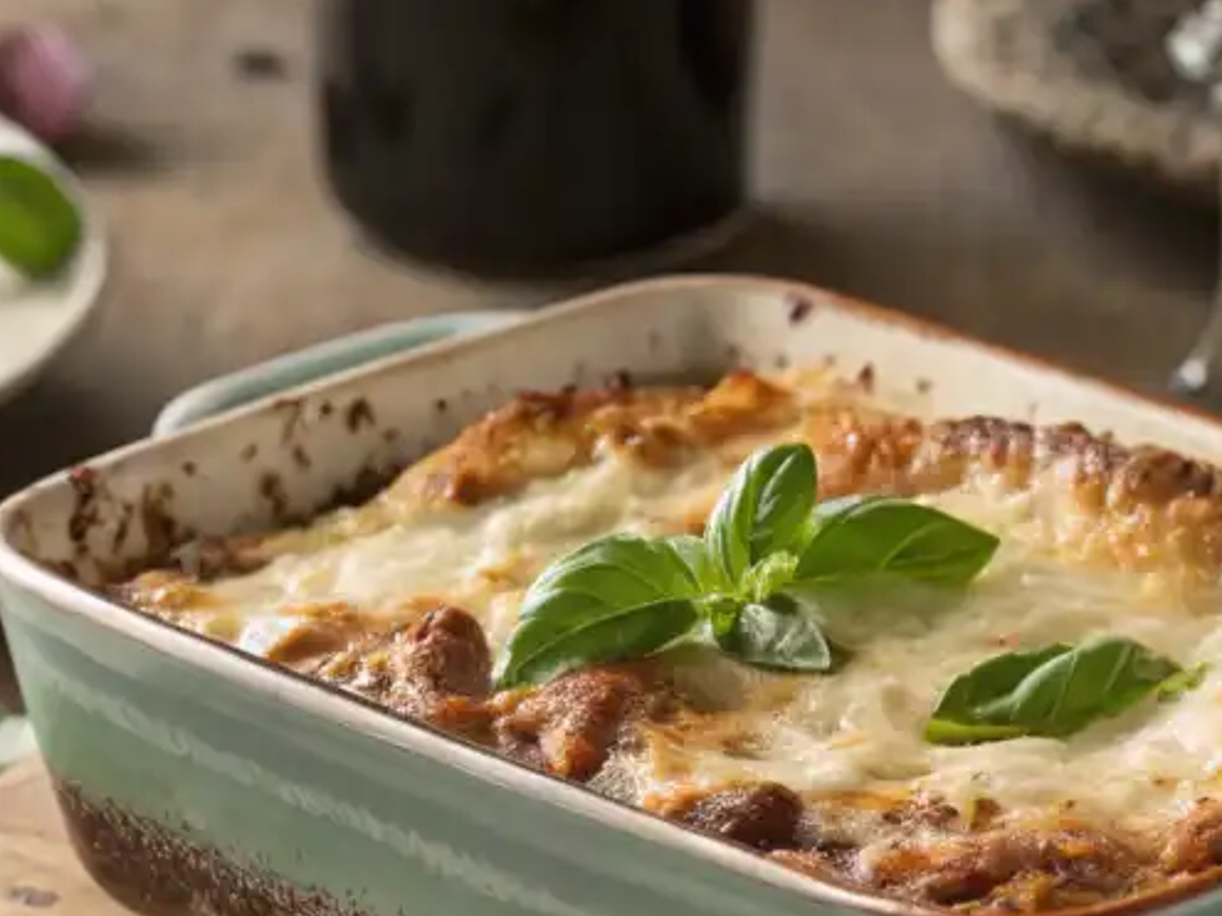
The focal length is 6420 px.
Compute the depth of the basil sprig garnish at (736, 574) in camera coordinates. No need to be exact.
The depth at the basil sprig garnish at (736, 574) is 37 in.
